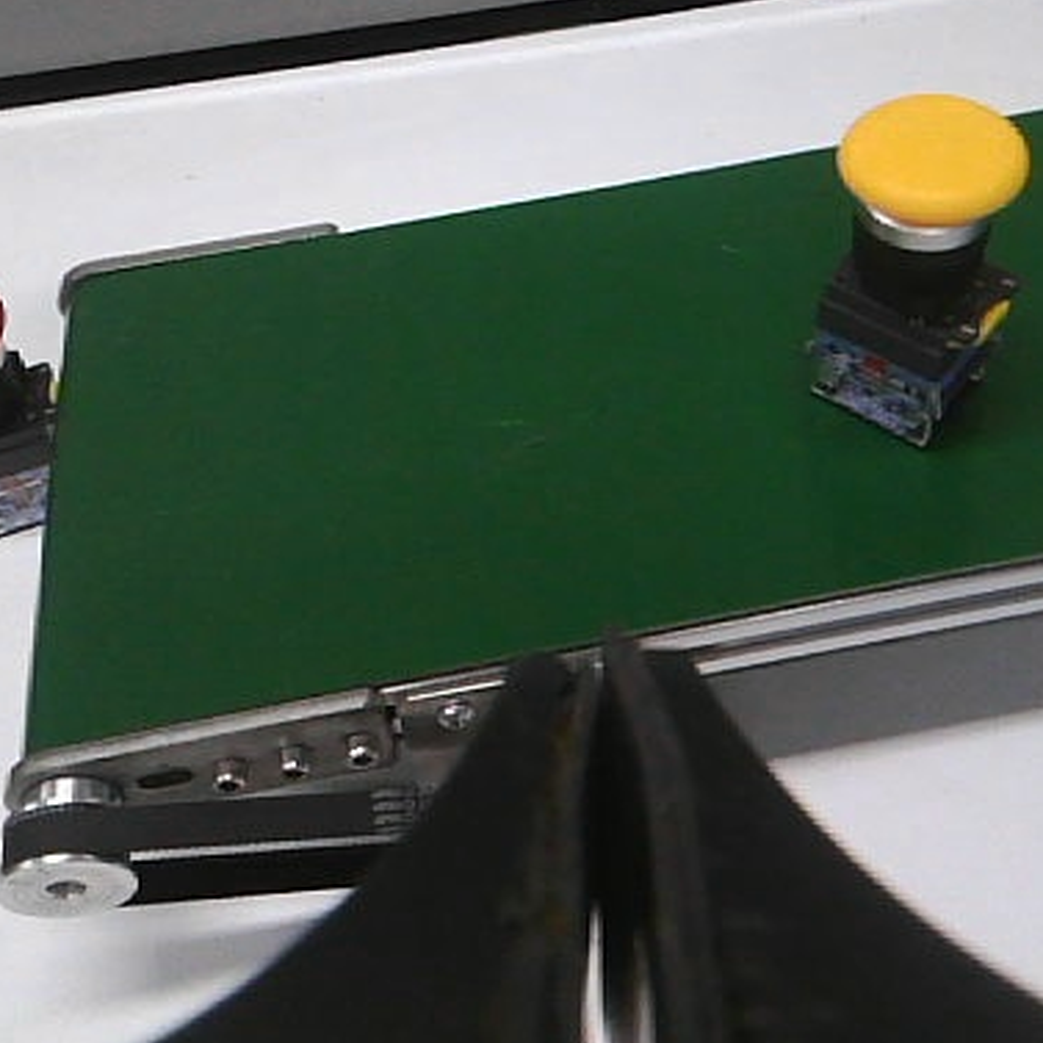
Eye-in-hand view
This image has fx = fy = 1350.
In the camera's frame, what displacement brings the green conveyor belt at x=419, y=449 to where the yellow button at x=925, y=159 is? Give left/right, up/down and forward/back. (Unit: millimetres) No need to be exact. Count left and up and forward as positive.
(-110, 59, -67)
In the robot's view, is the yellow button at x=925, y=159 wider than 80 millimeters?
no
